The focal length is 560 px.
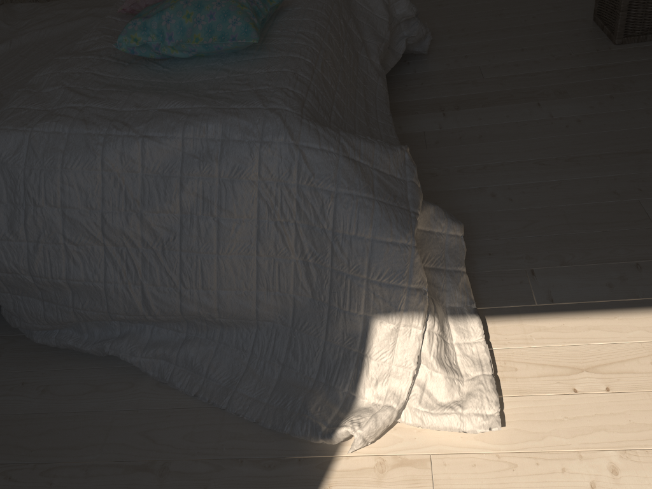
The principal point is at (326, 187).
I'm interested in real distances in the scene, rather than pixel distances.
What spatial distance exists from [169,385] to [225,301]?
0.24 meters

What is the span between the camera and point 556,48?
2.24 metres

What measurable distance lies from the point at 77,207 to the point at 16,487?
1.85ft

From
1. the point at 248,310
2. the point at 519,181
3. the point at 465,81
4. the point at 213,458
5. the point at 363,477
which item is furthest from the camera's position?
the point at 465,81

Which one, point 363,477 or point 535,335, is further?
point 535,335

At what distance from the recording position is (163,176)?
115 centimetres

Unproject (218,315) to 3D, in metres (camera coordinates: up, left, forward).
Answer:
(-0.28, 0.23, 1.21)

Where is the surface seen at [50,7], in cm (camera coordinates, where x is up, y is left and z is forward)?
(66, 100, 205)

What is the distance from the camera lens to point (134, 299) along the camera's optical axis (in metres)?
1.20

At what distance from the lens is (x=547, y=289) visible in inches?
51.1

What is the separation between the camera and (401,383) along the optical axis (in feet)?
3.58

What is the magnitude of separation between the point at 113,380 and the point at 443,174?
106 cm

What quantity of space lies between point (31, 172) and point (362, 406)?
2.68 ft

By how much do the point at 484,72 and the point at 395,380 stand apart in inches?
56.7

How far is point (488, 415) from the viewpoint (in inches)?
40.7

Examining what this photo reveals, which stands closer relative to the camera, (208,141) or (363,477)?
(363,477)

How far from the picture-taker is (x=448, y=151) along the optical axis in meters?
1.80

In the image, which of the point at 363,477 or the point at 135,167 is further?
the point at 135,167

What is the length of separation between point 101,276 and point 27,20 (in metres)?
1.24

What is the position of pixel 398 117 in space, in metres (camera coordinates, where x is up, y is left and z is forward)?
(0.25, -0.26, 2.01)

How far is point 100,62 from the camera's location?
4.55ft

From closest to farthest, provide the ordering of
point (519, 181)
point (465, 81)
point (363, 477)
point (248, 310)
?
point (363, 477), point (248, 310), point (519, 181), point (465, 81)

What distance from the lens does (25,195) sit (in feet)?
3.79
